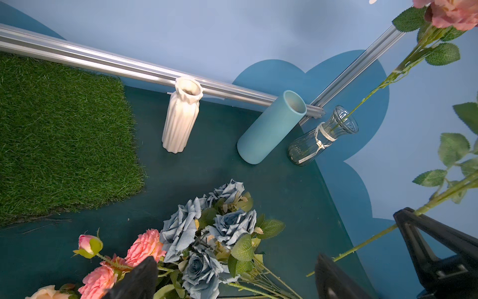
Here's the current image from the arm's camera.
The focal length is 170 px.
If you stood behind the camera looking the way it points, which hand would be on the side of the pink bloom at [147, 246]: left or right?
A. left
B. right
A

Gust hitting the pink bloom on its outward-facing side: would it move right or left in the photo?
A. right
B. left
A

